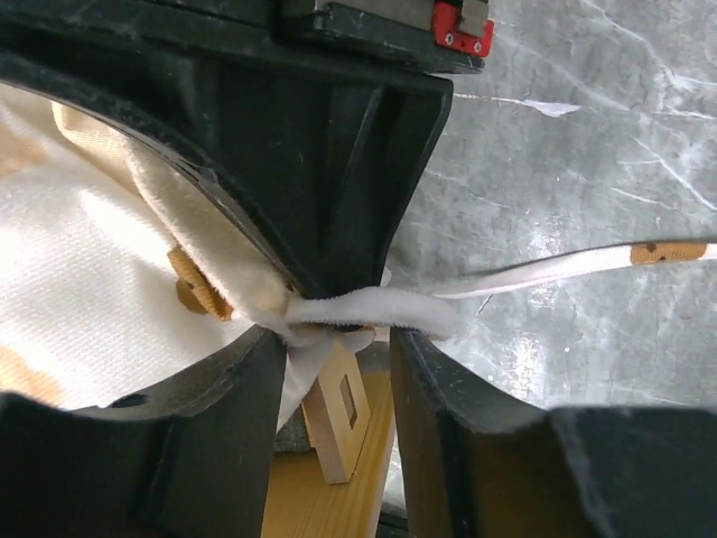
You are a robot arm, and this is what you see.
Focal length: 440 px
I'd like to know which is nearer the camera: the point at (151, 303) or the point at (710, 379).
The point at (151, 303) is the nearer one.
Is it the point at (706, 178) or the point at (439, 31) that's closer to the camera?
The point at (439, 31), by the look of it.
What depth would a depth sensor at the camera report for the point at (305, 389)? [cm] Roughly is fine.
The camera is 16 centimeters from the point at (305, 389).
